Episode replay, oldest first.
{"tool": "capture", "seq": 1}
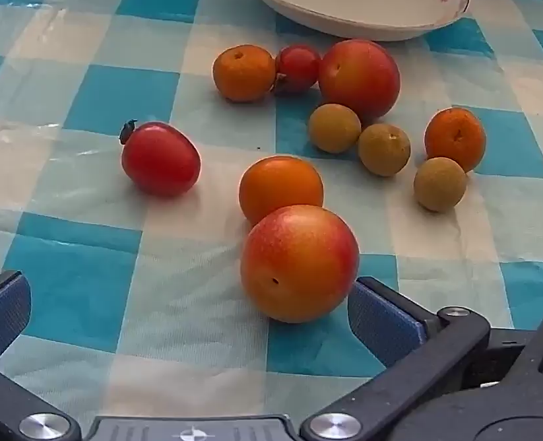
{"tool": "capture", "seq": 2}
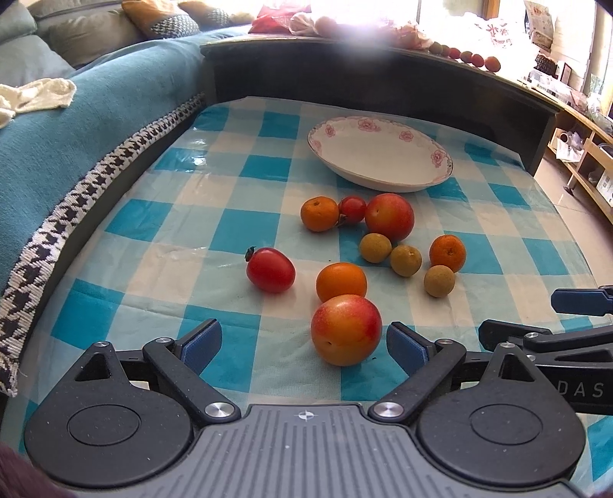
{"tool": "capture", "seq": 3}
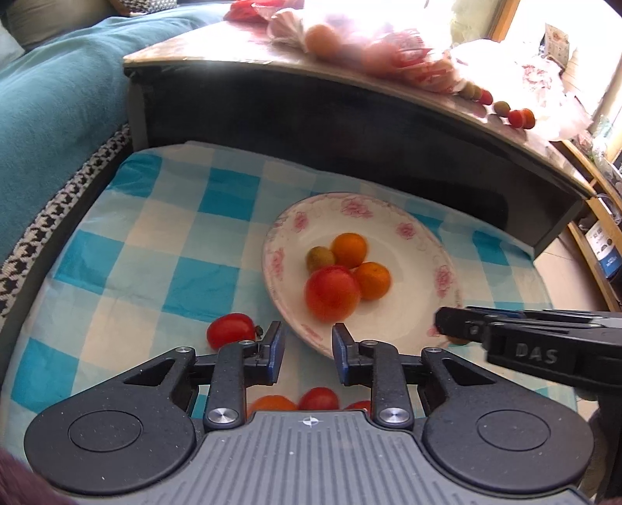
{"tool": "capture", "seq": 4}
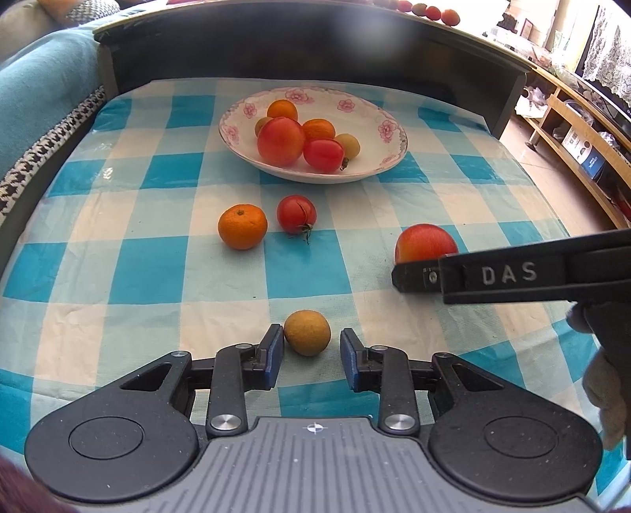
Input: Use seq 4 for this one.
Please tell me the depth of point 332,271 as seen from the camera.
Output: Looks like 20.7 cm.
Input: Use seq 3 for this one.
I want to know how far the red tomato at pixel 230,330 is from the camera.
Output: Its depth is about 18.0 cm.
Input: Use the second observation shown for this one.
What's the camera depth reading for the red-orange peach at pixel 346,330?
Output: That's 15.6 cm.
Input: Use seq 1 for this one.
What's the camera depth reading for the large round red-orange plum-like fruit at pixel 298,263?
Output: 17.0 cm, roughly.
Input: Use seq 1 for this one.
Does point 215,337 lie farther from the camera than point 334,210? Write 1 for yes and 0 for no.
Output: 0
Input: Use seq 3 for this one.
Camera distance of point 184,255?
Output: Maybe 24.4 cm.
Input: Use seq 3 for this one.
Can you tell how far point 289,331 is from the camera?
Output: Point 289,331 sits about 22.8 cm away.
